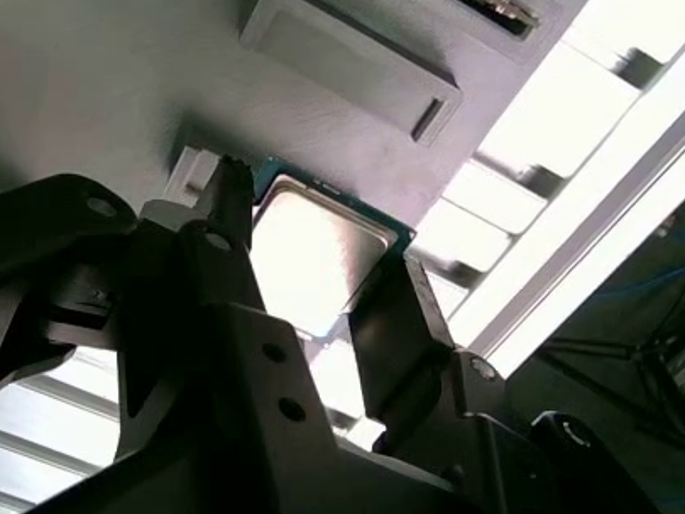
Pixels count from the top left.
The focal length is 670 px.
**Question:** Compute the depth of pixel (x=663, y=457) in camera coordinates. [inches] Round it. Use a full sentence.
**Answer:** Relative to the camera, pixel (x=663, y=457) sits at a depth of 62 inches.

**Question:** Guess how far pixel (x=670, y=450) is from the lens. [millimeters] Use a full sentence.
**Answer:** Along the camera's viewing axis, pixel (x=670, y=450) is 1577 millimeters out.

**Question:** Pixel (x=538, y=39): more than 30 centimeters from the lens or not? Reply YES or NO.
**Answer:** NO

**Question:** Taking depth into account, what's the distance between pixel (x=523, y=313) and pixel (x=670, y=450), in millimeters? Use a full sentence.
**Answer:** The distance of pixel (x=523, y=313) from pixel (x=670, y=450) is about 1550 millimeters.

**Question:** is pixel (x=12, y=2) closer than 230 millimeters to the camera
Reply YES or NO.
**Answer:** YES

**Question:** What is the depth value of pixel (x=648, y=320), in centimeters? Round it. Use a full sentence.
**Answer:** In camera coordinates, pixel (x=648, y=320) has a depth of 137 centimeters.

